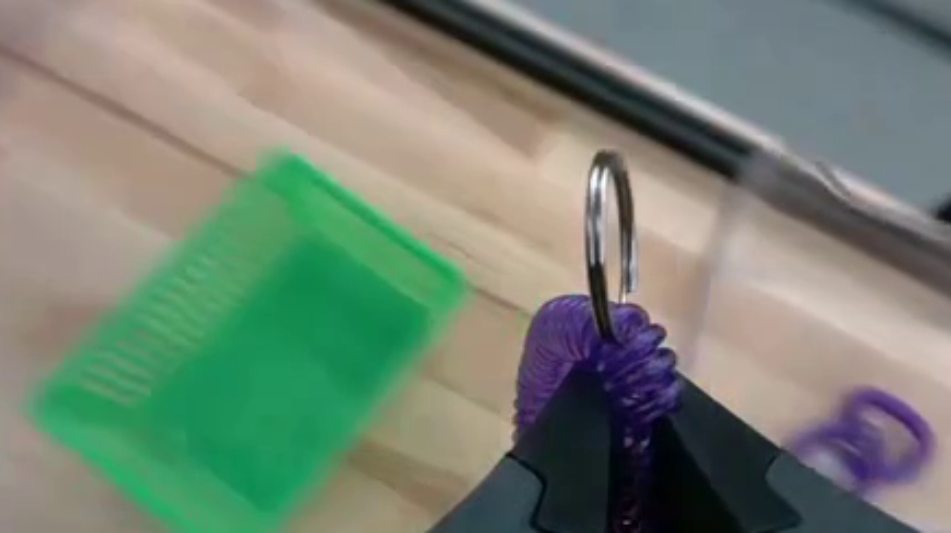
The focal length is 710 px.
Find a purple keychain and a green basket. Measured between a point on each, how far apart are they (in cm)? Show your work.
Purple keychain: at (615, 383), depth ≈ 9.6 cm
Green basket: at (245, 346), depth ≈ 35.3 cm
Gap across the image ≈ 16.8 cm
Depth gap = 35.3 − 9.6 = 25.7 cm
Straight-line distance = √(gap across the image² + depth gap²) = √(16.8² + 25.7²) = 30.7 cm
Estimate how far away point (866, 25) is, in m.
1.62
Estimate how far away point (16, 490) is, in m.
0.32
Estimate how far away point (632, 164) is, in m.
0.42
